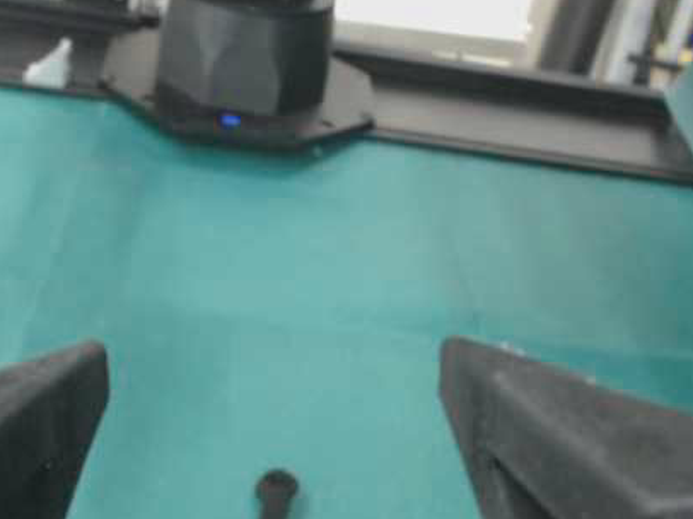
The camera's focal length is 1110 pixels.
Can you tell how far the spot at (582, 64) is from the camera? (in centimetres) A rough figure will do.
Around 332 cm.
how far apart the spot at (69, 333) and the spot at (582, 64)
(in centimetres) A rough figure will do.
Somewhere around 295 cm.
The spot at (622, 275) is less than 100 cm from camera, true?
Yep
